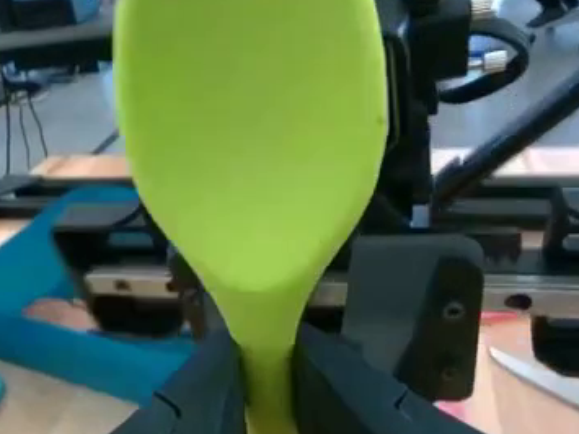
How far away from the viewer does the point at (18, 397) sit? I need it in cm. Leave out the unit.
35.5
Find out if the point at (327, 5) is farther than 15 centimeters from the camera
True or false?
False.
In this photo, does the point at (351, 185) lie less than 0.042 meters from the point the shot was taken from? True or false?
False.
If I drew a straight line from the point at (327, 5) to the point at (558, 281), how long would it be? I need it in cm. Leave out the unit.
11.0
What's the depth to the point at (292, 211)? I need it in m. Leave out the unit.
0.089
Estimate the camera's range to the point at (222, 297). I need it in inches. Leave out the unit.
3.6
